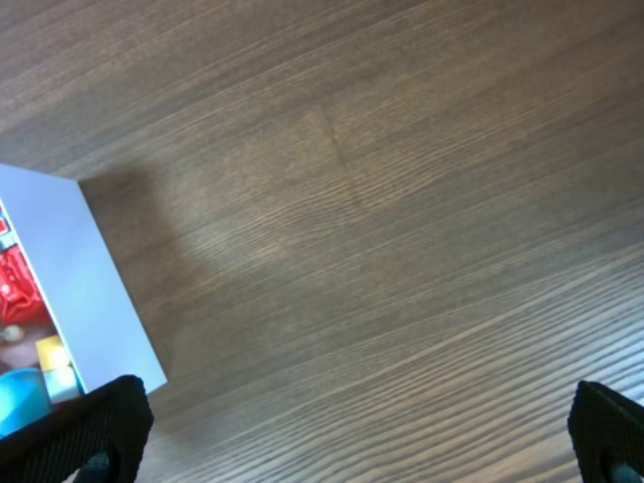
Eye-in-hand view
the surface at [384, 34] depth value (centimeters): 36.0
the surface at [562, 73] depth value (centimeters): 34.0
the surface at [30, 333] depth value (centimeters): 39.3
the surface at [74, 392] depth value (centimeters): 33.2
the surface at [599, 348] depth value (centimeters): 33.1
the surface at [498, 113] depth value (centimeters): 34.6
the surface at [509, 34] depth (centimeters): 34.6
